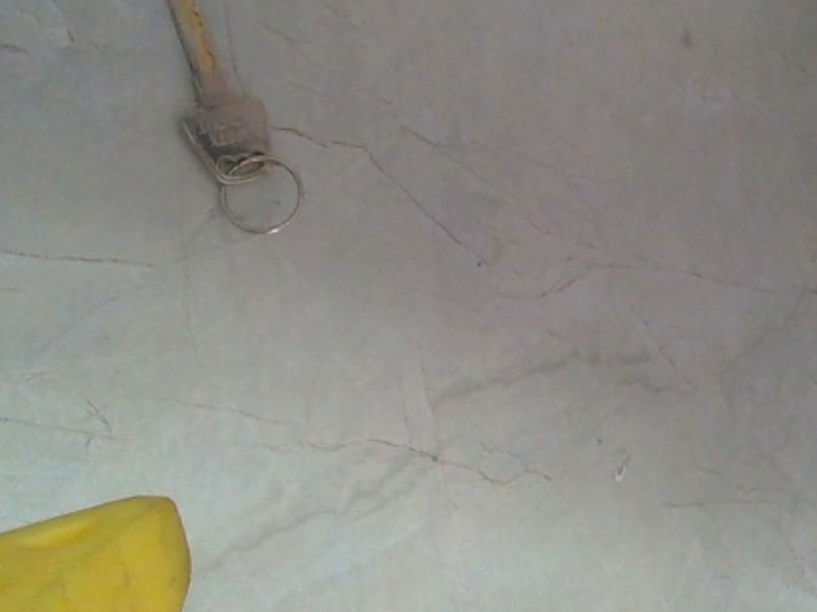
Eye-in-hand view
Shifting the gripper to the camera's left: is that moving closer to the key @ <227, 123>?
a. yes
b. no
a
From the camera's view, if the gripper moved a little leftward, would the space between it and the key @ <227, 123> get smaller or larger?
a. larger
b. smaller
b
